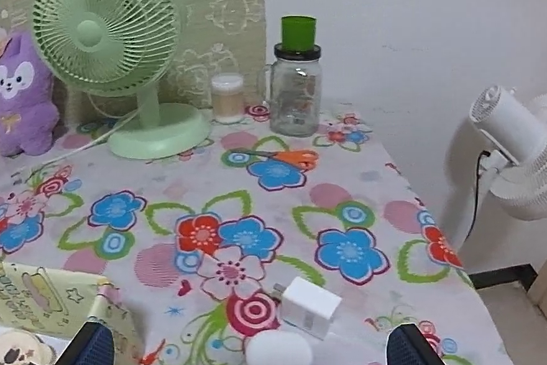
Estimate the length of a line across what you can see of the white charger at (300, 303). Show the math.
Physical span ≈ 4.7 cm
Opposite edges: (281, 294), (332, 319)
Span in the image = √((332 - 281)² + (319 - 294)²) = 57 px
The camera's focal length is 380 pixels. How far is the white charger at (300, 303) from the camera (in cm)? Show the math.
Depth = focal length · physical span / span in the image = 380 · 4.7 / 57 = 31.3 cm
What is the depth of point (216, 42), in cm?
62.1
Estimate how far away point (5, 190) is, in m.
0.51
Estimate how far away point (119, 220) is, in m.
0.45
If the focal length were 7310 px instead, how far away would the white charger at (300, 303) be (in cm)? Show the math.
Depth = focal length · physical span / span in the image = 7310 · 4.7 / 57 = 602.8 cm
